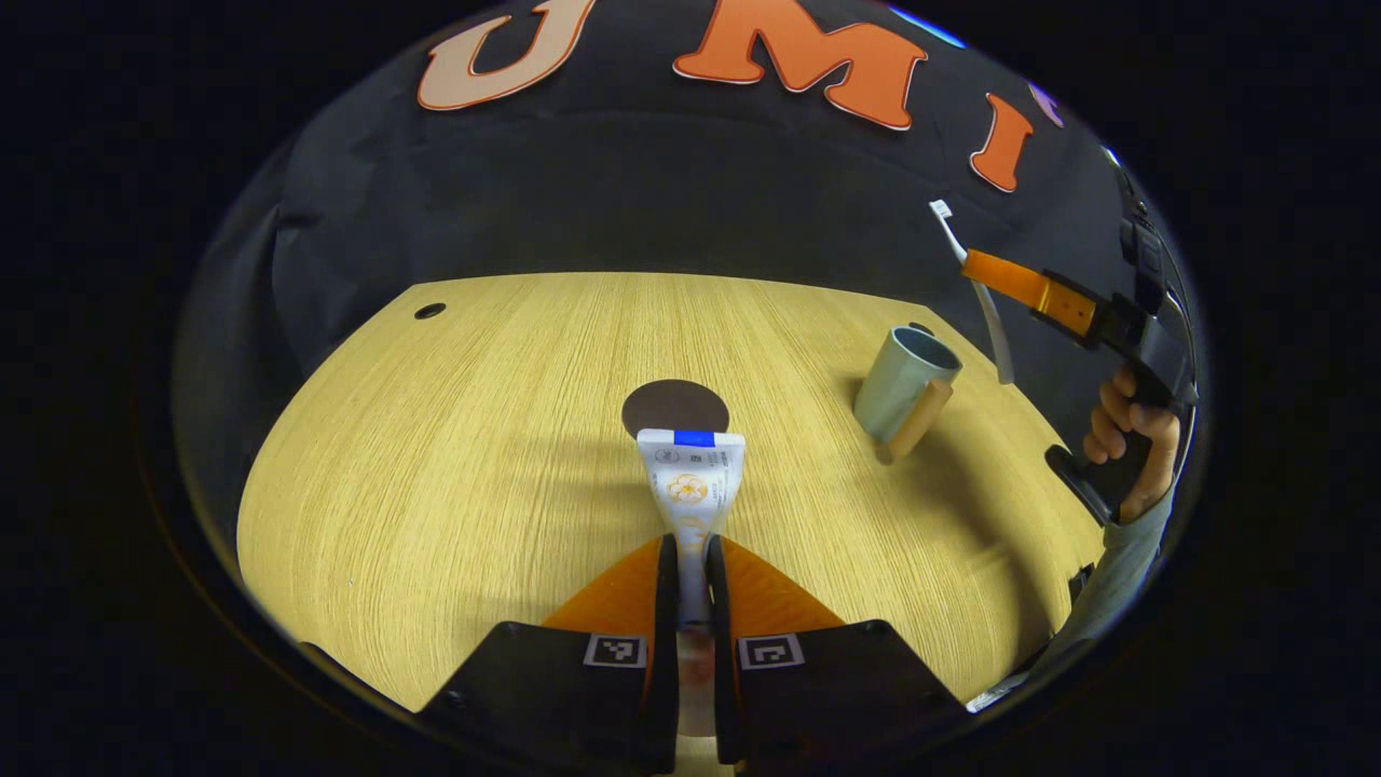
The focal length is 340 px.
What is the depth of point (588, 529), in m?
0.193
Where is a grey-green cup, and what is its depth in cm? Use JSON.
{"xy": [901, 383], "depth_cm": 24.7}
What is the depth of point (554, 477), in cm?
22.1
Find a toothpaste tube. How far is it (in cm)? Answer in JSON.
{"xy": [691, 486], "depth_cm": 14.0}
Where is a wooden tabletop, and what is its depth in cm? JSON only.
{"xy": [432, 486], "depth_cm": 19.5}
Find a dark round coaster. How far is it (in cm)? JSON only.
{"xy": [673, 408], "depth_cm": 29.1}
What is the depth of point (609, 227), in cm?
47.5
